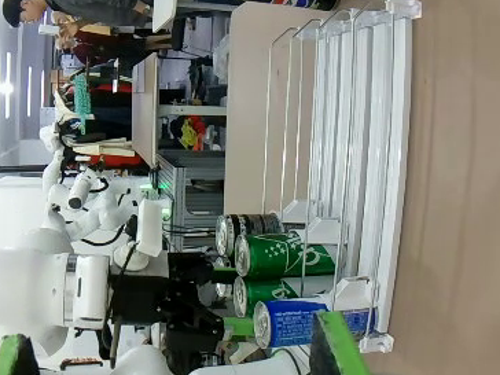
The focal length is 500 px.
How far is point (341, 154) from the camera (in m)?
0.618
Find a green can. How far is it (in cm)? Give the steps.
Position in the image: (265, 256)
Edge pixels: (285, 234), (287, 275)
Size in the image = sqrt((287 - 285)^2 + (275 - 234)^2) = 41 px
Real size ≈ 5.0 cm
Distance from the camera = focal length * real size / size in the image = 500 * 5.0 / 41 = 61.0 cm
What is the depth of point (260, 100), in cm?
93.4
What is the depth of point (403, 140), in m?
0.488
